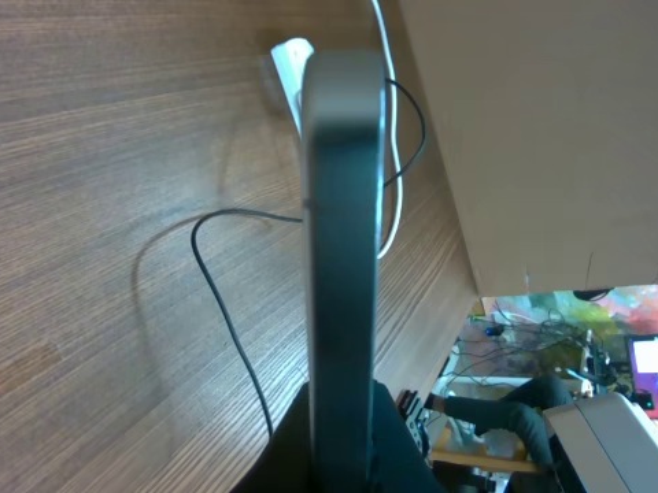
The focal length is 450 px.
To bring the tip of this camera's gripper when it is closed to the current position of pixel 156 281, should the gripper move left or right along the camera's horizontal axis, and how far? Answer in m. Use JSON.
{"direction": "left", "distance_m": 0.145}

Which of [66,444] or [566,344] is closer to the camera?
[66,444]

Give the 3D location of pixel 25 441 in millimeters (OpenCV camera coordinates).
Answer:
(-196, 126, 290)

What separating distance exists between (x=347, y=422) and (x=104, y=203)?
1.111 ft

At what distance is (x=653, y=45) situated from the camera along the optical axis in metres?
0.624

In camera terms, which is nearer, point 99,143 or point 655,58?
point 99,143

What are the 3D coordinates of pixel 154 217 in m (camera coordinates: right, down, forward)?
(-0.147, -0.025, 0.379)

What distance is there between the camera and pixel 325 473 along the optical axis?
0.066 m

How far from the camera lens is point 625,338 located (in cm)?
208.3

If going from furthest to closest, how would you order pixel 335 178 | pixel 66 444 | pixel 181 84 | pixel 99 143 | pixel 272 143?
pixel 272 143, pixel 181 84, pixel 99 143, pixel 66 444, pixel 335 178

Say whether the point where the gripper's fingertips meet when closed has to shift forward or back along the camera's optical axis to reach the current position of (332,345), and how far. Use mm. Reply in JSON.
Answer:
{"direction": "back", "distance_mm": 36}

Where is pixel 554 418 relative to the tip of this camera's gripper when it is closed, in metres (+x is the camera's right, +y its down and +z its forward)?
(0.064, 0.017, 0.032)

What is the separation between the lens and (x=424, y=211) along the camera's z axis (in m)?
0.787

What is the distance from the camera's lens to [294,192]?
523 mm

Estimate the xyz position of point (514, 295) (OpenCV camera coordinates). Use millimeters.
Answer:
(397, 104, 934)

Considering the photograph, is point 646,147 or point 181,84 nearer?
point 181,84

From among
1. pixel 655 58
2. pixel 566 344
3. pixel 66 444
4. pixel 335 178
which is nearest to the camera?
pixel 335 178

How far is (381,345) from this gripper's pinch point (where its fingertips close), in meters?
0.556

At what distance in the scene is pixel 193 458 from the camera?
1.257 ft

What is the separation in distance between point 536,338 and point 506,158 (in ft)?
5.664

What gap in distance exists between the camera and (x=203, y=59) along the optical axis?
0.438m

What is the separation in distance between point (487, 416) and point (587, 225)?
3.498ft

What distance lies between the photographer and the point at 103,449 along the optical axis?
327 mm

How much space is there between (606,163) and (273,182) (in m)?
0.582

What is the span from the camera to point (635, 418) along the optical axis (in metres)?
0.120

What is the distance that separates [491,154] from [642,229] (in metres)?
0.291

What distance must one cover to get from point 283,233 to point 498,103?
49.7cm
